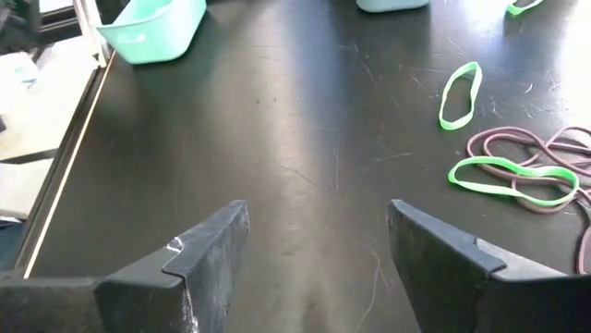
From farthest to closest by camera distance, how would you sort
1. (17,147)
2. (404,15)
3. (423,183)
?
1. (17,147)
2. (404,15)
3. (423,183)

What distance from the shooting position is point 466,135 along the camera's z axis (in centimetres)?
23.6

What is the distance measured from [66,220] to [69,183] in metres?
0.043

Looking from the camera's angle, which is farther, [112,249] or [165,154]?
[165,154]

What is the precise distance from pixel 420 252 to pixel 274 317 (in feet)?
0.427

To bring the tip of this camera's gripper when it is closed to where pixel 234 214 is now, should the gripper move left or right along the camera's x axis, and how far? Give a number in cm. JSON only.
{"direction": "left", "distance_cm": 2.9}

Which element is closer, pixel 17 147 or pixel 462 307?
pixel 462 307

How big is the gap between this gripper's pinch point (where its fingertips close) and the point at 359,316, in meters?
0.099

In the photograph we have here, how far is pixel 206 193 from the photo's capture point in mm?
248

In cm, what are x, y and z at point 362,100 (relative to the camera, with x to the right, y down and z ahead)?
(6.2, -6.1, 27.9)

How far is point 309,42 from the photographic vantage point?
0.349 m

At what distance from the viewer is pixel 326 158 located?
24.7cm

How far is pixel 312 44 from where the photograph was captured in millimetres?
346

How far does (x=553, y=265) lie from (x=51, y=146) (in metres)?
2.129

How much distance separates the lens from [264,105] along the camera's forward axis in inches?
11.74

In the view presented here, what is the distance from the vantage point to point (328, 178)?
23.5 centimetres

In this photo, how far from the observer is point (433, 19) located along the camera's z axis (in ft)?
1.094

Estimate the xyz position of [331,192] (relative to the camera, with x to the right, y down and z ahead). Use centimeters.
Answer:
(2.7, 1.9, 22.7)

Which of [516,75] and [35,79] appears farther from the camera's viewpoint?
[35,79]

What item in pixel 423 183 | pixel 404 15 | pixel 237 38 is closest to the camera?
pixel 423 183

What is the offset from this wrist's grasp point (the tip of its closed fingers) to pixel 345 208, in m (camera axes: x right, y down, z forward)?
(0.026, 0.011, 0.109)

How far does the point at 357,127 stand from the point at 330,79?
72 mm

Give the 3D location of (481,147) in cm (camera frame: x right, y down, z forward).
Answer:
(14.1, -1.5, 22.8)

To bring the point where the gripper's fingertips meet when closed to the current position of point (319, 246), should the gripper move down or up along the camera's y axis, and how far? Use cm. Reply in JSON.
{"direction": "down", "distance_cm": 3.5}

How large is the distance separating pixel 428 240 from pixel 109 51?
47.9 centimetres

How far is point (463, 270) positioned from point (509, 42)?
0.317 metres

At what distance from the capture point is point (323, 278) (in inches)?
7.56
